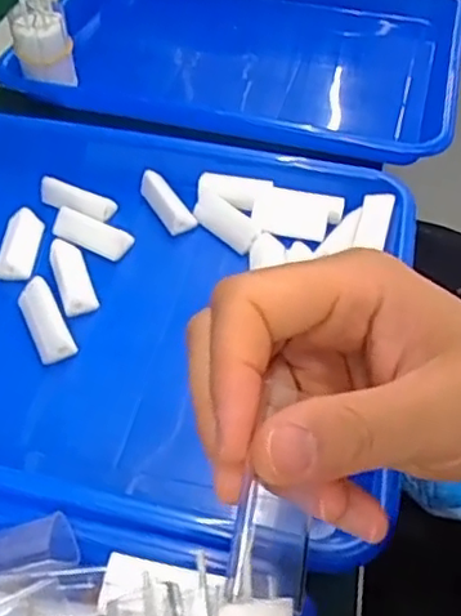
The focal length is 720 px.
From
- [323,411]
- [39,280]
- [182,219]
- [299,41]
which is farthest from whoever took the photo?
[299,41]

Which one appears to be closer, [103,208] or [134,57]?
[103,208]

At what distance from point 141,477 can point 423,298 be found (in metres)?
0.180

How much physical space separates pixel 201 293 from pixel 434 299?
0.217 metres

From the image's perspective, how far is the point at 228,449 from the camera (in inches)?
7.40

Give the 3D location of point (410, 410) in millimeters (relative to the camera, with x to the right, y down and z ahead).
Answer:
(46, 26, 186)

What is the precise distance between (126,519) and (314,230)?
0.701ft

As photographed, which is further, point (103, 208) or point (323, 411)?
point (103, 208)

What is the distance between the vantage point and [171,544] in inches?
11.26

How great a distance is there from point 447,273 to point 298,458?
2.118 feet

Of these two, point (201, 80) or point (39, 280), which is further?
point (201, 80)

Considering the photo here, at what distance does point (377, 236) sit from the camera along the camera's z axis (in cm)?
42.8

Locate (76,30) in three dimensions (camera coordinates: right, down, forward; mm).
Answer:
(-152, -273, 687)

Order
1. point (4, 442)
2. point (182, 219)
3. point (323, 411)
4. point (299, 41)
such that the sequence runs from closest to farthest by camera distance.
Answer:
point (323, 411) → point (4, 442) → point (182, 219) → point (299, 41)

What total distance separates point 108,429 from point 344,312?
18.6 centimetres

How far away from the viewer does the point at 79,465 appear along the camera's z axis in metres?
0.337

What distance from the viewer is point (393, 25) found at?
62.3cm

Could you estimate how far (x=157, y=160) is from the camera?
461 mm

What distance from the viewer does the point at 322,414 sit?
181 millimetres

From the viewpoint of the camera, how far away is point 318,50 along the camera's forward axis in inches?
26.32

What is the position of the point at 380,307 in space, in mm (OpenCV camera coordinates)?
(42, 0, 202)

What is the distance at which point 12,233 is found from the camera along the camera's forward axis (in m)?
0.415

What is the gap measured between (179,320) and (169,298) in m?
0.016
